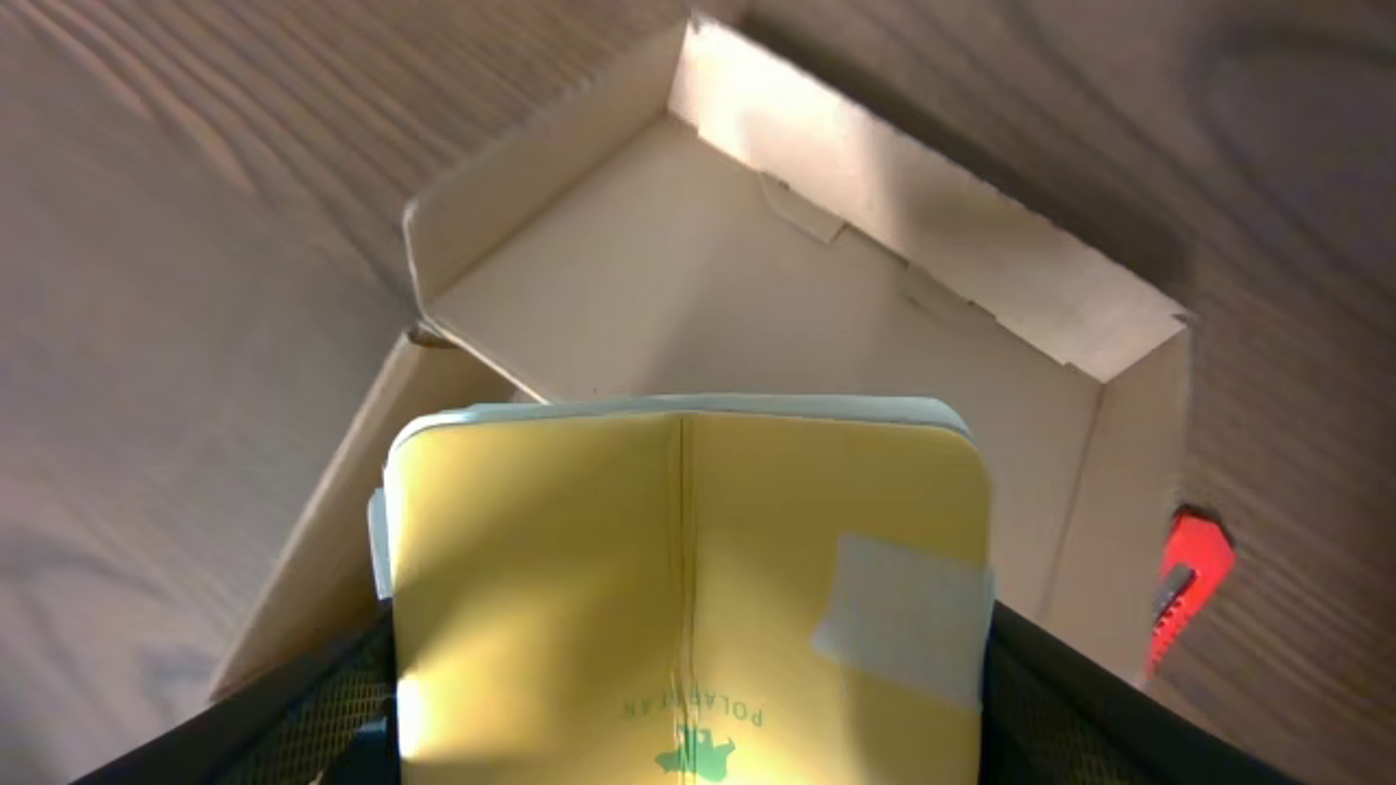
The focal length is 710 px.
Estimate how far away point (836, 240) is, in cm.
25.9
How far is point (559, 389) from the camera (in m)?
0.20
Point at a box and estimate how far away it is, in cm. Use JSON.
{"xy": [705, 238], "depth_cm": 24.3}
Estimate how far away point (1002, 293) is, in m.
0.25
